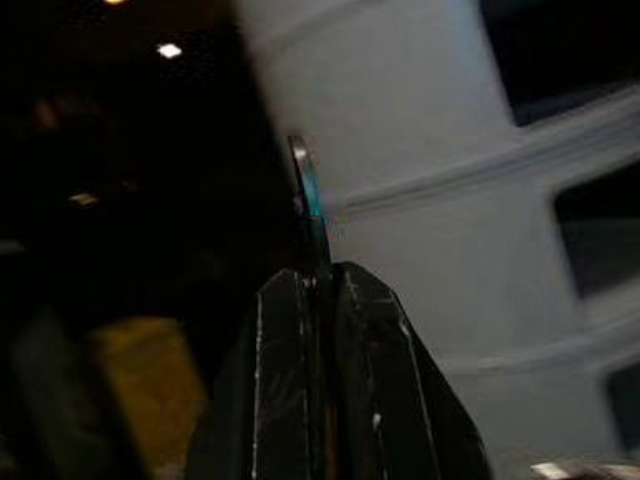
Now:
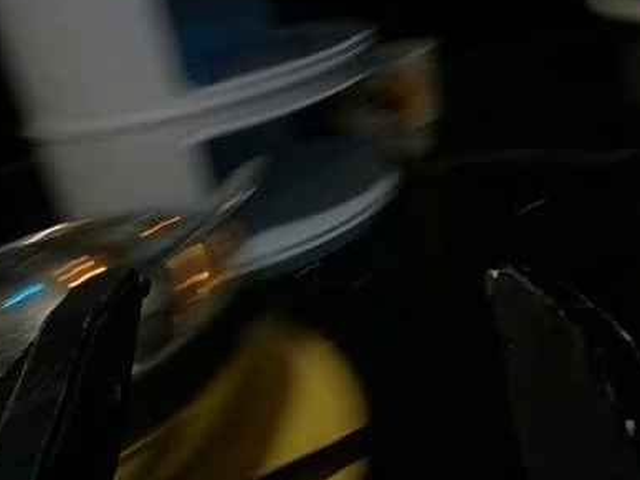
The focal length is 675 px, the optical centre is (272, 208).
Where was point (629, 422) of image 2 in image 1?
on the gripper
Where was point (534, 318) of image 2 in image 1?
on the gripper
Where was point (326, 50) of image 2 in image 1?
out of view
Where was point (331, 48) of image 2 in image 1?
out of view
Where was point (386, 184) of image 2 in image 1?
out of view
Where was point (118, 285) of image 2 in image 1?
on the gripper
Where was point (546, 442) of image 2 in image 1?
on the gripper
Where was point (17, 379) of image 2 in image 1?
on the gripper
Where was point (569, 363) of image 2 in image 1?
on the gripper
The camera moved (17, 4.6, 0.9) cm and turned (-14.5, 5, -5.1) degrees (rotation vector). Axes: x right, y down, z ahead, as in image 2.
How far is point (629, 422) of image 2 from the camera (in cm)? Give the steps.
Match in image 1: it moves with the camera, so can't triangulate
Estimated depth ≈ 7.0 cm
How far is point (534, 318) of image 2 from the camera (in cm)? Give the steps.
Match in image 1: it moves with the camera, so can't triangulate
Estimated depth ≈ 9.3 cm
